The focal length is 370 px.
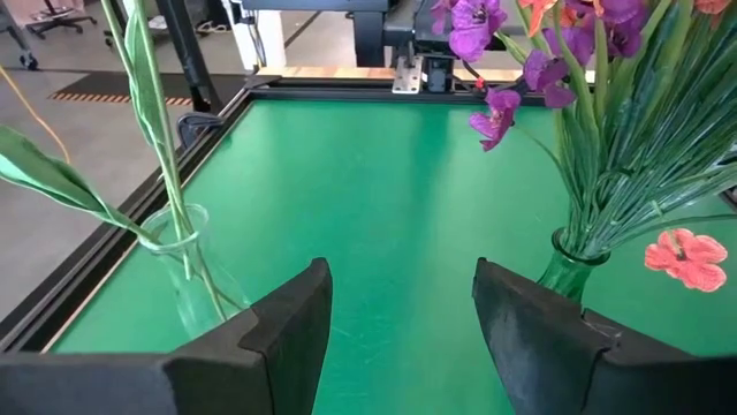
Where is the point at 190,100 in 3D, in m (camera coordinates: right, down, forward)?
(-1.293, -0.786, 2.647)

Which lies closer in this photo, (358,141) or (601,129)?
(601,129)

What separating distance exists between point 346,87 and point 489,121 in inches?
24.03

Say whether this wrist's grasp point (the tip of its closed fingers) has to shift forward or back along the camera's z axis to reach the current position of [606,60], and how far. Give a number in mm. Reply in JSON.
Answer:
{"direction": "forward", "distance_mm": 48}

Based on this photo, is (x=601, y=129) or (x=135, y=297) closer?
(x=601, y=129)

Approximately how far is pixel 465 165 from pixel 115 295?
46.4 centimetres

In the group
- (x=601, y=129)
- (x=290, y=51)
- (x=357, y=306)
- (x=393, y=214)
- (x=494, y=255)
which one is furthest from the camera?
(x=290, y=51)

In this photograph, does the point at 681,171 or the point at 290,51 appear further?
the point at 290,51

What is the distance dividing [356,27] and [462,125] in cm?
47.9

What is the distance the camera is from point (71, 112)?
8.521 feet

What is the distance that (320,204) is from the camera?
0.490 metres

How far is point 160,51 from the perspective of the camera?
343.9 cm

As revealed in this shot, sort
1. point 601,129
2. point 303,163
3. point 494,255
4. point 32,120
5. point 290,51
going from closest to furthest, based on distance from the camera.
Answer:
point 601,129 → point 494,255 → point 303,163 → point 32,120 → point 290,51

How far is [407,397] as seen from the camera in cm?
30.3

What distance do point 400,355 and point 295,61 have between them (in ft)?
10.285

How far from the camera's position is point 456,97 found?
0.689 meters

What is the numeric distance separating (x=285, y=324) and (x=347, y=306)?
31.3 cm

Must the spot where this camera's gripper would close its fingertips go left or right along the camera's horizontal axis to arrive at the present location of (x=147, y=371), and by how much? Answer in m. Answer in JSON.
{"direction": "left", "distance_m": 0.031}

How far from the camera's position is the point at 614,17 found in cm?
14.1

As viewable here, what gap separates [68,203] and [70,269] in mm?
254

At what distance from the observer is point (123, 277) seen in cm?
40.8

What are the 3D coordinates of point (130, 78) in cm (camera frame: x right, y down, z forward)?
(-15.9, -8.7, 24.4)

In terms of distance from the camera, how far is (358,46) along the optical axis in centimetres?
96.3

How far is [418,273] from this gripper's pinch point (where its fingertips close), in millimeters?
295

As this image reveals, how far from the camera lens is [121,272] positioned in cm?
41.2

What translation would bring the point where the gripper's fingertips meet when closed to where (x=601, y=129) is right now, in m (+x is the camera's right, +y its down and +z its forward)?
(0.104, -0.059, 0.074)

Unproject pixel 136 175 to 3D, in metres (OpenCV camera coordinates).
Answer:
(-1.271, -0.190, 2.000)
